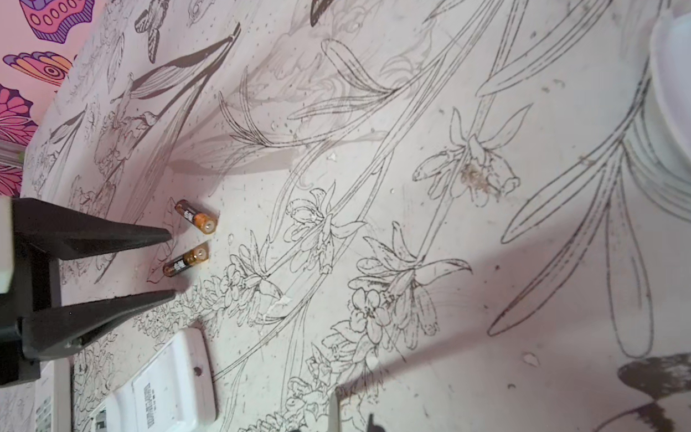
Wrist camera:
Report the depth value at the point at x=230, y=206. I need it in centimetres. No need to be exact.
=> 24cm
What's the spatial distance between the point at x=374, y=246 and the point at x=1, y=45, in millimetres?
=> 725mm
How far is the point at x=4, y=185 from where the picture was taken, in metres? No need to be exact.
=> 0.72m
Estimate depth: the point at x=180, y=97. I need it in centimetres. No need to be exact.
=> 31cm
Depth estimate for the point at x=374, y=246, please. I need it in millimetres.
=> 162mm
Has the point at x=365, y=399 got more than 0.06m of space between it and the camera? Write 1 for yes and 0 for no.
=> 1
